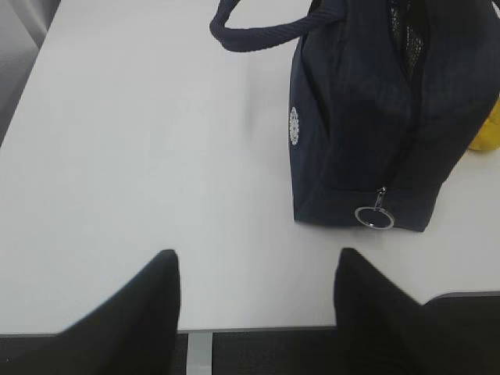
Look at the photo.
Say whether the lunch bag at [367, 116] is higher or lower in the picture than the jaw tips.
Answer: higher
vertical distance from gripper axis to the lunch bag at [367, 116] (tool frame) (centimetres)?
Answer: 2.4 up
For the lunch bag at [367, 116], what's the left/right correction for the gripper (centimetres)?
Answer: 6.5 to the right
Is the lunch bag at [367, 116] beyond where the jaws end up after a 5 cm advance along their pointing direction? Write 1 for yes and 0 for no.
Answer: 1
